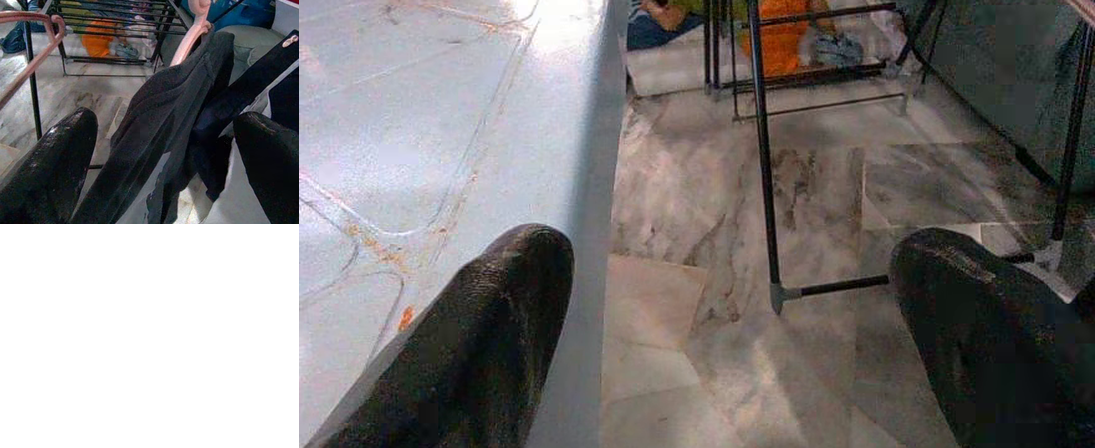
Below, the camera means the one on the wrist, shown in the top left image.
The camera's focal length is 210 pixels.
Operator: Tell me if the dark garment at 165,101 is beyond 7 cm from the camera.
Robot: yep
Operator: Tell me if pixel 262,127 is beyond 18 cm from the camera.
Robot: nope
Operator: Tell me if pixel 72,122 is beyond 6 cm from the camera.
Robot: yep
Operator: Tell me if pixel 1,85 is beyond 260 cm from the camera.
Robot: nope
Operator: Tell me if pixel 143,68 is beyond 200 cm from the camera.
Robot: nope
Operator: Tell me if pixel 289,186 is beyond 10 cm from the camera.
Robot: nope
